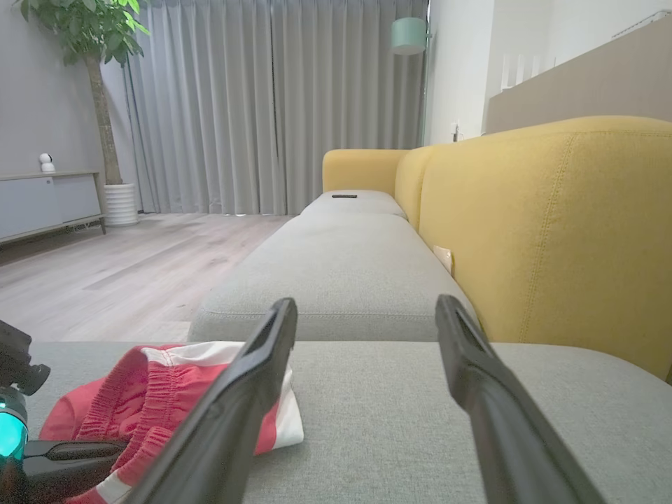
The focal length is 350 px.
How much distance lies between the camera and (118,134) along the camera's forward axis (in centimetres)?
358.0

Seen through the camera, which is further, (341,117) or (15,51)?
(341,117)

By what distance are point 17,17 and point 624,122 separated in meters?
3.697

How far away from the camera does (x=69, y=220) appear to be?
102.38 inches

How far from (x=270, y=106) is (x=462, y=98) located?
7.157 feet

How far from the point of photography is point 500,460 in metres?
0.056

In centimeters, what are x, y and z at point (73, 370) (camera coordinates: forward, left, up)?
(38.4, 28.9, -13.1)

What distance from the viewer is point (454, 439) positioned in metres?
0.266

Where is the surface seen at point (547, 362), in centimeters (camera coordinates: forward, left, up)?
(38.9, -25.6, -13.4)

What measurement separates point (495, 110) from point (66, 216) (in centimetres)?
284.4

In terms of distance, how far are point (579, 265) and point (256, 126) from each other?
3692mm

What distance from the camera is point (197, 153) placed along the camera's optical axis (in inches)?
151.83

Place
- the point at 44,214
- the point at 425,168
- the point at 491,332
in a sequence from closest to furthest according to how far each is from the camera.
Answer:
the point at 491,332 → the point at 425,168 → the point at 44,214

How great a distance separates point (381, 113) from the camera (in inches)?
142.23

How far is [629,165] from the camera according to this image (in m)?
0.464

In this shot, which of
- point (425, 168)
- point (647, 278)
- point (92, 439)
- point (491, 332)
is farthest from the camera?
point (425, 168)

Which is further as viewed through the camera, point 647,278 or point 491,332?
point 491,332

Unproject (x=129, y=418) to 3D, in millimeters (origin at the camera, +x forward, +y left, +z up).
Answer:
(241, 145, -117)

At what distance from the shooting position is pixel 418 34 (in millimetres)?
2896

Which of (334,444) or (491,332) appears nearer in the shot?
(334,444)

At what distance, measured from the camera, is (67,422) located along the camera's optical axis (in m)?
0.251

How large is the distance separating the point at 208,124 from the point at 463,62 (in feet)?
8.806

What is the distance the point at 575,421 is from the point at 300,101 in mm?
3797
